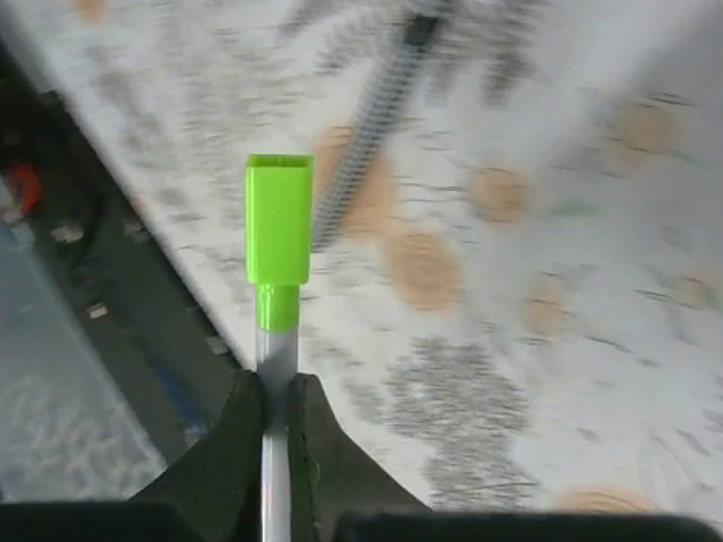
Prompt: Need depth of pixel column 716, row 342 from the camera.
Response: Its depth is about 17.6 cm.

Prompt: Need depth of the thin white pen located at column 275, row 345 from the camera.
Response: Its depth is about 13.4 cm.

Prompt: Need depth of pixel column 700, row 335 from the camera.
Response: Its depth is about 17.8 cm.

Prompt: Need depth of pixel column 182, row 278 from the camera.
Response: Its depth is about 32.1 cm.

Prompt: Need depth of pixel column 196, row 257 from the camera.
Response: Its depth is about 30.8 cm.

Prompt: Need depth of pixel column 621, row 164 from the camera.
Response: Its depth is about 17.8 cm.

